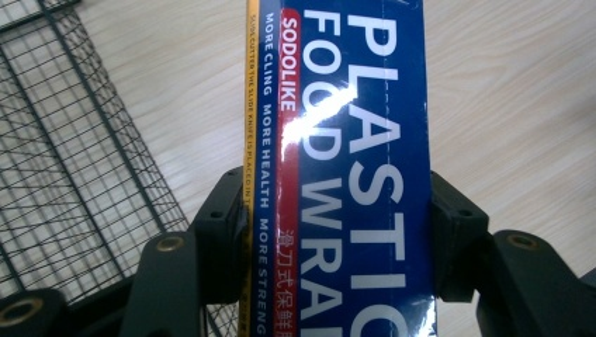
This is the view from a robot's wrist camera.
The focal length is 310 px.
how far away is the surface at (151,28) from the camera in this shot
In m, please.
0.294 metres.

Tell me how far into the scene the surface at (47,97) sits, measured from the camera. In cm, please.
27.6 centimetres.

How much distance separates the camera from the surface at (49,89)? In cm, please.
27.9 centimetres.

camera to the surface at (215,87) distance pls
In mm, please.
297 millimetres.

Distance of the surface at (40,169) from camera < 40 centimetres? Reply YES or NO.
YES.

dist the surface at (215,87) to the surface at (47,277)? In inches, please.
9.0 inches.

